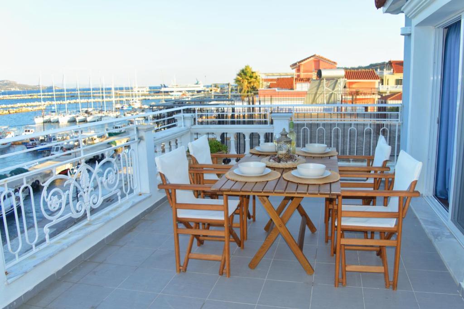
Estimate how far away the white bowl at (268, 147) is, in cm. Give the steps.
Opposite edges: (259, 147), (275, 147)
Actual size ≈ 17.2 cm
Size in pixels = 275 − 259 = 16 px
Focal length ≈ 350 px
Depth = focal length × actual size / size in pixels = 350 × 17.2 / 16 = 376.2 cm
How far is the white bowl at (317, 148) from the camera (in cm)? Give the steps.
Opposite edges: (305, 147), (327, 147)
Actual size ≈ 23.3 cm
Size in pixels = 327 − 305 = 22 px
Depth = focal length × actual size / size in pixels = 350 × 23.3 / 22 = 370.7 cm
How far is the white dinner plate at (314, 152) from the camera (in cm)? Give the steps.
Opposite edges: (301, 151), (331, 151)
Actual size ≈ 30.3 cm
Size in pixels = 331 − 301 = 30 px
Depth = focal length × actual size / size in pixels = 350 × 30.3 / 30 = 353.5 cm
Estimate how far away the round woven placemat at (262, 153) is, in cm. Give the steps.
Opposite edges: (250, 149), (276, 154)
Actual size ≈ 27.2 cm
Size in pixels = √((276 − 250)² + (154 − 149)²) = 26 px
Depth = focal length × actual size / size in pixels = 350 × 27.2 / 26 = 366.2 cm
